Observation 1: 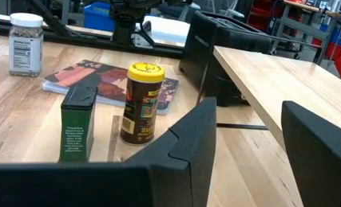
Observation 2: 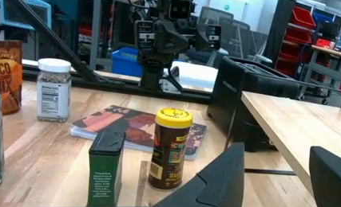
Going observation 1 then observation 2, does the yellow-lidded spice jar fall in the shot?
Yes
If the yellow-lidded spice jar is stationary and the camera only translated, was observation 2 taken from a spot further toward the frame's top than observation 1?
Yes
